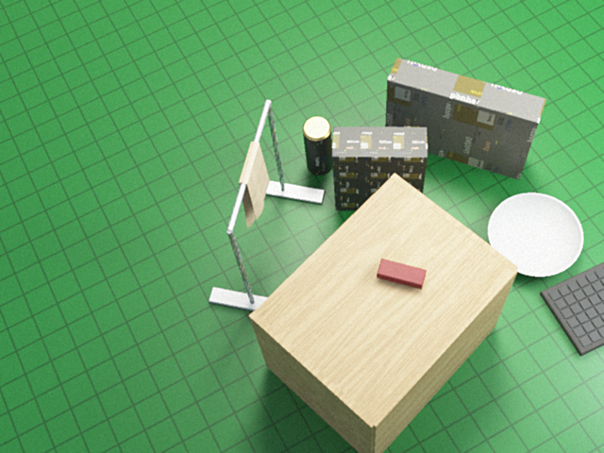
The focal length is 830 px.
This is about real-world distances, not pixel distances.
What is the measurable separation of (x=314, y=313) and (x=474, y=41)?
2.668 feet

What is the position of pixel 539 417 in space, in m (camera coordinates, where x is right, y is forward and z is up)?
(0.398, 1.393, -0.320)

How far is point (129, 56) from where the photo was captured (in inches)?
70.92

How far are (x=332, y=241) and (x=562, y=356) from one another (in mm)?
473

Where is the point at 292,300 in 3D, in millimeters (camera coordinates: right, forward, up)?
(-15, 1251, -111)

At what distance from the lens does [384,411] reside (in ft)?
3.826

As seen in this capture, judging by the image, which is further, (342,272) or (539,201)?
(539,201)

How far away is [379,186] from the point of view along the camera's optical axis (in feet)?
4.931

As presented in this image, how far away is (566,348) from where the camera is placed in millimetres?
1443

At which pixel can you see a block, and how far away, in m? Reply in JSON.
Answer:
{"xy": [401, 274], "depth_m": 1.240}

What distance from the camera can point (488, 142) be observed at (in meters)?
1.532

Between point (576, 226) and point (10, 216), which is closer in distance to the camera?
point (576, 226)

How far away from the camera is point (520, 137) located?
4.854 feet

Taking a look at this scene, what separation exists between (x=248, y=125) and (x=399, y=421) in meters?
0.697

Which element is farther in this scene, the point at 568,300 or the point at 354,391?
the point at 568,300

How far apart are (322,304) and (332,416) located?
20.6 centimetres

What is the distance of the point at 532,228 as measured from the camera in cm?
154.7

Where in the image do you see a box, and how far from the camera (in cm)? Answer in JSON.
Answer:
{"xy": [376, 160], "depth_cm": 142.6}

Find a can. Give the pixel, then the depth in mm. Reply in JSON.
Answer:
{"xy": [318, 145], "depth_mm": 1532}

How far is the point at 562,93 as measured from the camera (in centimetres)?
168.3
